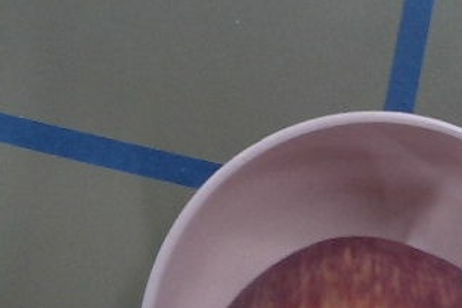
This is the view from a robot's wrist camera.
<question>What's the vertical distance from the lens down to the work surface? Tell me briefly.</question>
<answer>The camera is 23.3 cm above the work surface.</answer>
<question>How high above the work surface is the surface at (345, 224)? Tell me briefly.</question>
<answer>Measured up from the work surface, the surface at (345, 224) is at 1.6 cm.</answer>
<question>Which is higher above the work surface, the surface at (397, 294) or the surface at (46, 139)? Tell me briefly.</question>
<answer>Of the surface at (397, 294) and the surface at (46, 139), the surface at (397, 294) is higher.</answer>
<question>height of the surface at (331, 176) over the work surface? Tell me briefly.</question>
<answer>The surface at (331, 176) is 2.7 cm above the work surface.</answer>
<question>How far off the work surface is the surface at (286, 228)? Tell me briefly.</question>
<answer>Measured up from the work surface, the surface at (286, 228) is at 2.2 cm.</answer>
